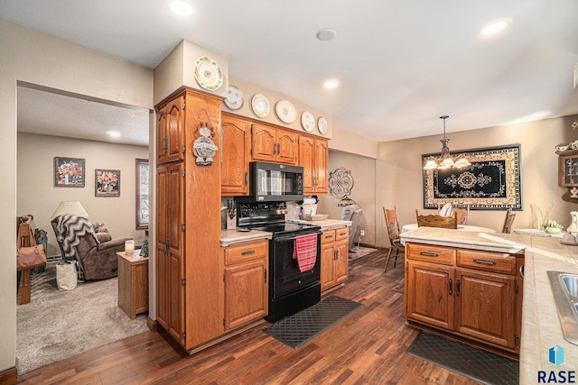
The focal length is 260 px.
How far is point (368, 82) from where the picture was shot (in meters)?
2.96

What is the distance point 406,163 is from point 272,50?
454cm

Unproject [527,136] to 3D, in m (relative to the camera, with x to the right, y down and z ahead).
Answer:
(4.07, -0.95, 4.50)

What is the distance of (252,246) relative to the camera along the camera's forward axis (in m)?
2.60

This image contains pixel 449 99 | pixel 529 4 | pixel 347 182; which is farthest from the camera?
pixel 347 182

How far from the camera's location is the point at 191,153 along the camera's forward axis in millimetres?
2201

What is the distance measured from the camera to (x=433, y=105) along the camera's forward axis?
3.69m

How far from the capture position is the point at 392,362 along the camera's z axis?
210cm

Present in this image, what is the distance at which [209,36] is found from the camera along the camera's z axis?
6.93 feet

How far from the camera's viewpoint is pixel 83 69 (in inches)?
85.4

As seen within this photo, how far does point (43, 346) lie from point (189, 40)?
2897 millimetres

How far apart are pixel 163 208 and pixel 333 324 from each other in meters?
2.06

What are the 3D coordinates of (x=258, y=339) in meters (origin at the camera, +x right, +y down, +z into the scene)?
(-0.28, 1.36, 2.44)

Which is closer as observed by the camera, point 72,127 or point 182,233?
point 182,233

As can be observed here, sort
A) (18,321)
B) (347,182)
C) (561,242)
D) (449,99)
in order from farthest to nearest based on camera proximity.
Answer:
(347,182), (449,99), (18,321), (561,242)

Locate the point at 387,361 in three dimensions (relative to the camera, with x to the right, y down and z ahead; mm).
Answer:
(797, 1361, 2129)

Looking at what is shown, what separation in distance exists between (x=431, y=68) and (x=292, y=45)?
1431 mm

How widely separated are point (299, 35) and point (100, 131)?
447 centimetres

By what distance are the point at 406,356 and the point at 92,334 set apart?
286 centimetres

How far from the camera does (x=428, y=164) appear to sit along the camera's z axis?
4.32m

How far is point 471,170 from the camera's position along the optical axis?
198 inches

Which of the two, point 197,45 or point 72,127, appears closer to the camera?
point 197,45

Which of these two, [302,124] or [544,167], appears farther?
[544,167]
